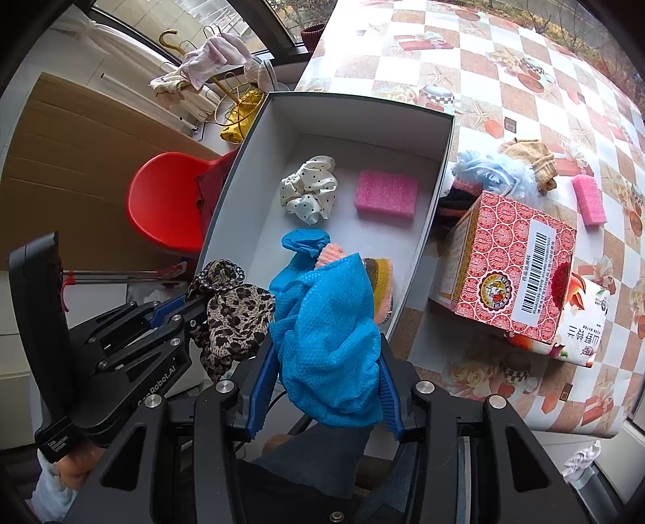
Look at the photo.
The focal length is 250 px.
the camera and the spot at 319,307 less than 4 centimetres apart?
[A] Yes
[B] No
B
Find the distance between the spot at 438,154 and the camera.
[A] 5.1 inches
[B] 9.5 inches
B
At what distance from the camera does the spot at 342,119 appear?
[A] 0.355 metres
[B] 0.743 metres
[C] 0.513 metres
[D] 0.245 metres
D
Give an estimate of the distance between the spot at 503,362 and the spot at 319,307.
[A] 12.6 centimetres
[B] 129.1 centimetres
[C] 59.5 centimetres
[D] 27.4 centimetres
D
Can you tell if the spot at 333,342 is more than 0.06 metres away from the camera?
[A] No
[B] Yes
B
